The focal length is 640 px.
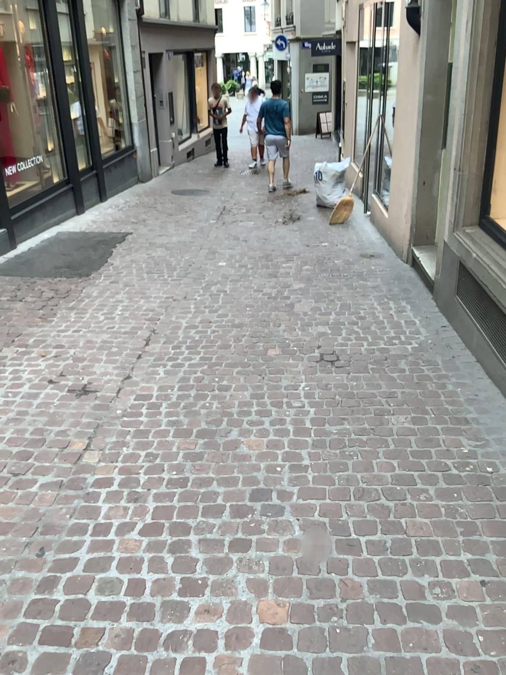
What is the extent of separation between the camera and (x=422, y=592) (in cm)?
212

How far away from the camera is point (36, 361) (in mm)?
4117

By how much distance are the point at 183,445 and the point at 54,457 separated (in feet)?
2.00

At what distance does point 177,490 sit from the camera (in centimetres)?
275

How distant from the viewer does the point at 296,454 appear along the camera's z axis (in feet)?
9.79

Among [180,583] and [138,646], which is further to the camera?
[180,583]

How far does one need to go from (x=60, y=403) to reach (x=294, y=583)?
1878 millimetres

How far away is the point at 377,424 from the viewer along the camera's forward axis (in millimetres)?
3211

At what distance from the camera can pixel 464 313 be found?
390 centimetres

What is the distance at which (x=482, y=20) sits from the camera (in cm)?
391

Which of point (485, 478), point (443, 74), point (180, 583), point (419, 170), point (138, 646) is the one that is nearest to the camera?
point (138, 646)

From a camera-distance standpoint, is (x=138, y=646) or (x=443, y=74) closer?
(x=138, y=646)

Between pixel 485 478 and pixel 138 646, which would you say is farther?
pixel 485 478

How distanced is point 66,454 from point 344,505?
1343mm

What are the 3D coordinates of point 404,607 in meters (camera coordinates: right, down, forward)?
(0.48, 0.86, 2.07)

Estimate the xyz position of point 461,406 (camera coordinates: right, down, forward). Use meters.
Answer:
(1.08, 0.36, 3.35)

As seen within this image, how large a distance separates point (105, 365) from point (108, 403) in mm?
562

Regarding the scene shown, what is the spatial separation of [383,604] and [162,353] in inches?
98.1

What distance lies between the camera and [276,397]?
3555 mm

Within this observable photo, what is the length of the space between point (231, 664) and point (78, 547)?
2.64 ft

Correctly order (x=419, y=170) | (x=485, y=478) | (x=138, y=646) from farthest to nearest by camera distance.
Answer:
(x=419, y=170) > (x=485, y=478) > (x=138, y=646)

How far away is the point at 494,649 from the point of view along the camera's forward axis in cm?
191

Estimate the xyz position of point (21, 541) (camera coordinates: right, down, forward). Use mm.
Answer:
(-889, 783, 2452)
